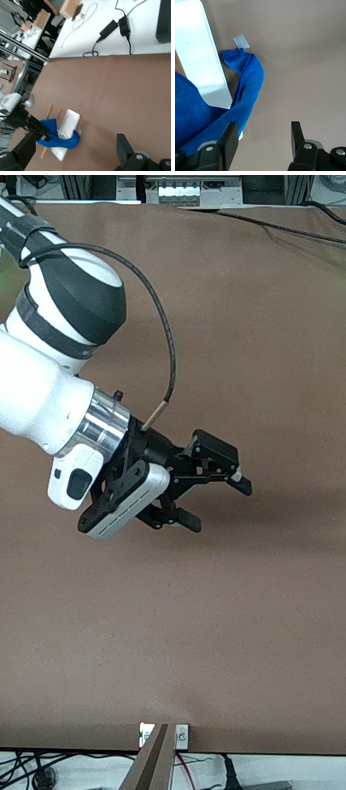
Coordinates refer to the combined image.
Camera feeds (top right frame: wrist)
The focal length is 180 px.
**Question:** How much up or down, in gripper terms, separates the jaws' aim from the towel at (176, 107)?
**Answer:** Up: 0.025 meters.

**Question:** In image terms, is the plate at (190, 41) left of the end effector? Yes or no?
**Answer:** Yes.

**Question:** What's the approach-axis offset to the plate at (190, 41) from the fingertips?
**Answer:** About 0.093 meters.

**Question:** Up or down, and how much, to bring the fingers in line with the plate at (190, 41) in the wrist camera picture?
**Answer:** Up: 0.083 meters.

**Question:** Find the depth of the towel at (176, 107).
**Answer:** About 0.152 meters.

